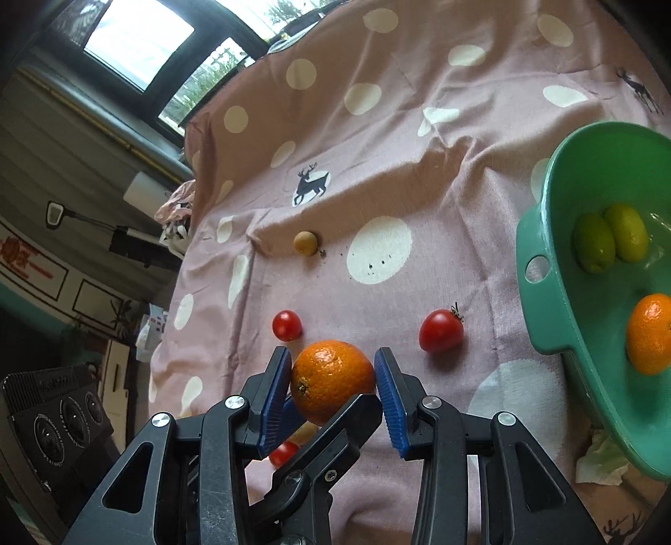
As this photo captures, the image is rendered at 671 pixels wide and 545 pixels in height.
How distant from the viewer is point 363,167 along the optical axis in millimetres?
292

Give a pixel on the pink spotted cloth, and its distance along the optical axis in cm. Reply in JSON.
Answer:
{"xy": [420, 168], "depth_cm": 20.6}

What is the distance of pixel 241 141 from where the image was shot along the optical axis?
49.5 cm

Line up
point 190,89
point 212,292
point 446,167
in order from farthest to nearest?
point 190,89
point 212,292
point 446,167

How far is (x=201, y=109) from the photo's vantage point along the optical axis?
45.3 cm

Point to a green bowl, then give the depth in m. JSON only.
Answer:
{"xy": [541, 302], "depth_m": 0.075}

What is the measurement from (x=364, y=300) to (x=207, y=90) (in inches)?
51.92

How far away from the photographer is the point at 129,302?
1725 millimetres

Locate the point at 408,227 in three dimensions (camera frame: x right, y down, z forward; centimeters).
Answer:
(6.6, -5.5, 22.2)

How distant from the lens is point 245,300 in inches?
11.06

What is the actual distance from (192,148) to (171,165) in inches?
23.58

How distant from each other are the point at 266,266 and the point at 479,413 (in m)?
0.27

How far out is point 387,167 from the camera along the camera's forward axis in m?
0.22

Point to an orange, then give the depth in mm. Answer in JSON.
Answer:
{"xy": [331, 380], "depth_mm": 102}

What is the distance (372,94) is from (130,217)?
1.39 meters

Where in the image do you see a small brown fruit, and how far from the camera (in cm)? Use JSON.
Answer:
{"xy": [305, 243], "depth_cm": 26.8}

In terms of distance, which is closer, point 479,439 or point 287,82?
point 479,439

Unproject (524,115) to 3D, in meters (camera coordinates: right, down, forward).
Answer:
(0.210, -0.190, 0.178)

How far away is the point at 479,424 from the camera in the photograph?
0.07 meters

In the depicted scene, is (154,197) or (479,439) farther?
(154,197)

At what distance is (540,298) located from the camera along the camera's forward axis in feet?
0.25
